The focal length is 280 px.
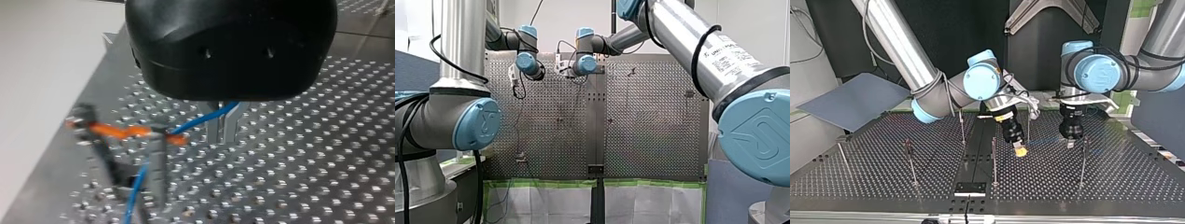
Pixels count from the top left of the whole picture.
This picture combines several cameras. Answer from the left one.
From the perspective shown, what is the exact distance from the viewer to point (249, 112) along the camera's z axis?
1.046 ft

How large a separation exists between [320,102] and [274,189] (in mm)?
133

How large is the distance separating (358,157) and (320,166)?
0.144ft

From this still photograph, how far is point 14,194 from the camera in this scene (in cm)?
25.1

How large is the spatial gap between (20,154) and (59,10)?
28.6 centimetres

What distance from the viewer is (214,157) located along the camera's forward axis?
0.277 meters

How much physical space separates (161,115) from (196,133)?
4.5 cm

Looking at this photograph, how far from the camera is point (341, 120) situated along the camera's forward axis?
316 millimetres

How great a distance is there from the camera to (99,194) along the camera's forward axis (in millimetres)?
251

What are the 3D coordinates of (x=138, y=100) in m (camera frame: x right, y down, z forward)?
(-0.071, -0.021, 0.325)

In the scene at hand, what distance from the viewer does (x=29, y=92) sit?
0.336m

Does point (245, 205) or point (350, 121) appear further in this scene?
point (350, 121)

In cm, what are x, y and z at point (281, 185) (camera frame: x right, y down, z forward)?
(7.5, 6.2, 26.4)

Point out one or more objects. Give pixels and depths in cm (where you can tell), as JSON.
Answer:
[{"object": "post", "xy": [158, 163]}, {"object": "counter", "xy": [302, 177], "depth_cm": 26.8}, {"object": "orange clip", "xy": [121, 131]}, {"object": "blue cable", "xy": [205, 120]}]

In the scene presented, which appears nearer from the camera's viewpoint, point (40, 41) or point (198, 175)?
point (198, 175)

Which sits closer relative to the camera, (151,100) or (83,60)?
(151,100)

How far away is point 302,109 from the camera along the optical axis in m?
0.324

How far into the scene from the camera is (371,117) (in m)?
0.320
